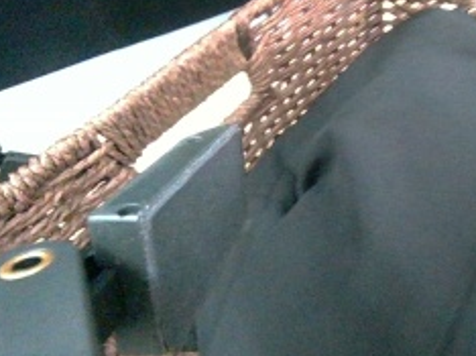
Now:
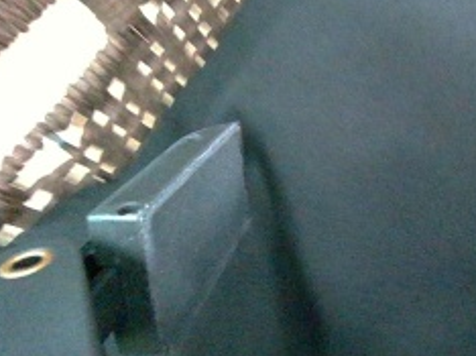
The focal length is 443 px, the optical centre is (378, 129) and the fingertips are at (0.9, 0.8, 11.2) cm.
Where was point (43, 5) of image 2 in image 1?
[231, 72]
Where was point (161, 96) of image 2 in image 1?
[268, 138]
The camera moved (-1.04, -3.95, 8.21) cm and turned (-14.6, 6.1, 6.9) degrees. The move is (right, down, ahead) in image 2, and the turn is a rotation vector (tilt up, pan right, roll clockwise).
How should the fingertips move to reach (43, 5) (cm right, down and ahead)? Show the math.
In image 1: (231, 72)
Lens distortion: small
Corrected for the turn = (231, 72) rotated by (14.6, -6.1, -6.9) degrees = (151, -31)
Shift in x = 151 - 43 = 108 px
Pixels from centre = 151 - 378 = -227 px
Depth = (focal length · move right - pixels from centre · move ahead) / shift = (443 · (-1.04) - (-227) · 8.21) / 108 = (-460.72 - (-1863.67)) / 108 = 1402.95 / 108 = 13.0 cm
Right of the camera = (x - centre x) · depth / focal length = (43 - 378) · 13.0 / 443 = -9.8 cm
Down from the camera = (y - centre y) · depth / focal length = (5 - 129) · 13.0 / 443 = -3.6 cm
From the fingertips = (right, down, depth) - fingertips = (-9.8, -3.6, 13.0) - (0.9, 0.8, 11.2) = (-10.7, -4.4, 1.8) cm
Would the fingertips close on that exact spot? no
